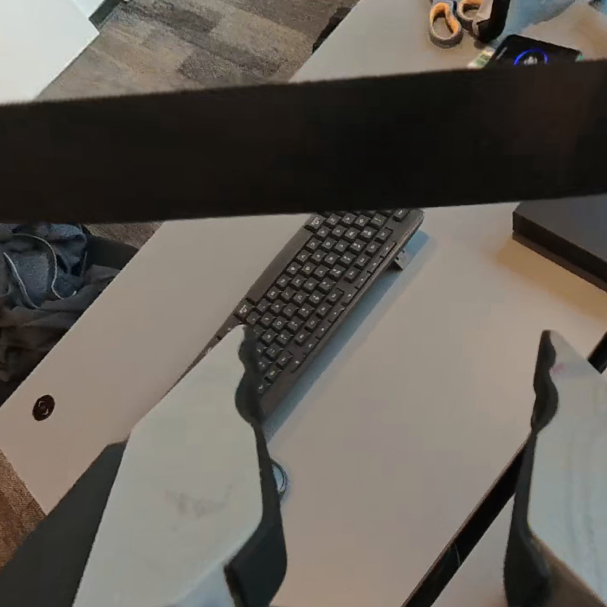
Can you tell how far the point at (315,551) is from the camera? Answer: Approximately 441 millimeters.
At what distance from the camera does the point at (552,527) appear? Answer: About 61 millimeters.
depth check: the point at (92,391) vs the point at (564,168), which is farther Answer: The point at (92,391) lies farther out.
